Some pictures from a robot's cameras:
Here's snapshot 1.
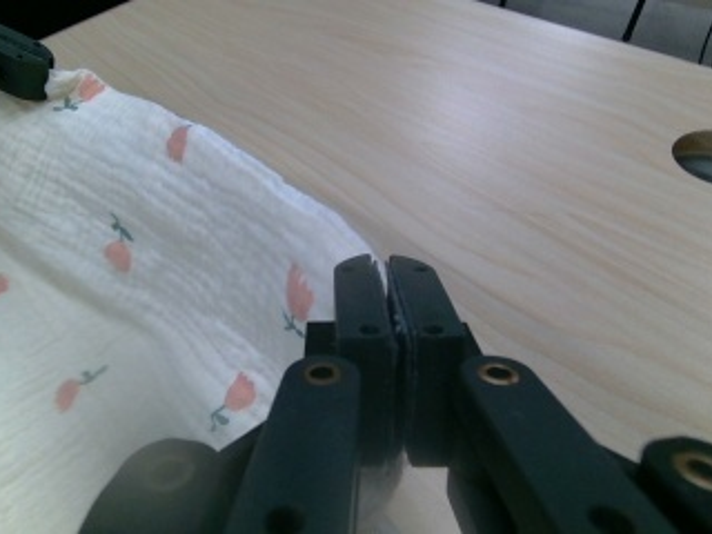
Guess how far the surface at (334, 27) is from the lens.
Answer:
around 42.0 centimeters
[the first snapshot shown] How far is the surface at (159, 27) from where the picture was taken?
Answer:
around 46.3 centimeters
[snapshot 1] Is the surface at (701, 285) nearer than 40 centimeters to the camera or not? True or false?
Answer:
true
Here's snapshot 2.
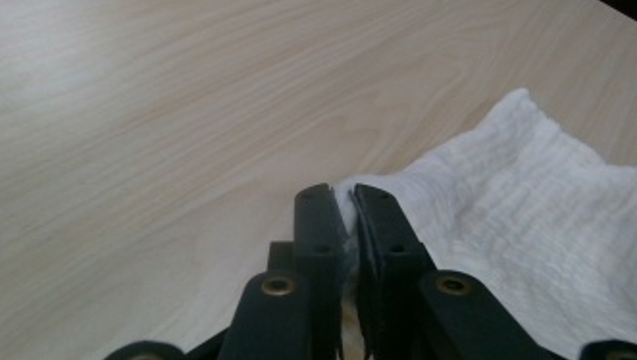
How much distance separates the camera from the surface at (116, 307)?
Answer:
around 16.0 centimeters
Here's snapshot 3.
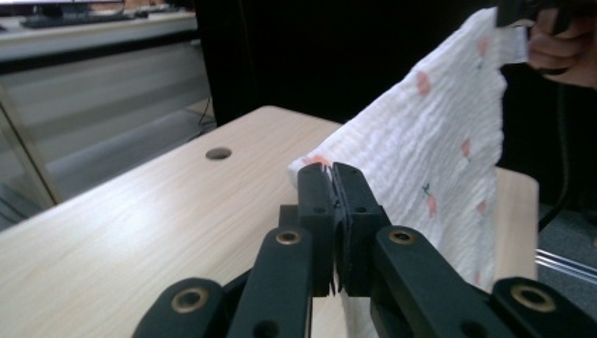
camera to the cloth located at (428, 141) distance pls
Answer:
around 19.0 centimeters
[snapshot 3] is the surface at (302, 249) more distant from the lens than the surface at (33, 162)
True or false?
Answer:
false
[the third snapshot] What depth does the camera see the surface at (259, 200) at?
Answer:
around 46.8 centimeters
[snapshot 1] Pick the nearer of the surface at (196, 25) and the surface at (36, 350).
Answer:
the surface at (36, 350)
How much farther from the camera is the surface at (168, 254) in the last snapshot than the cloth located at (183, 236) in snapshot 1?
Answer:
16.8 centimeters
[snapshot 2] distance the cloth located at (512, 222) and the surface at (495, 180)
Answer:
around 2.9 centimeters
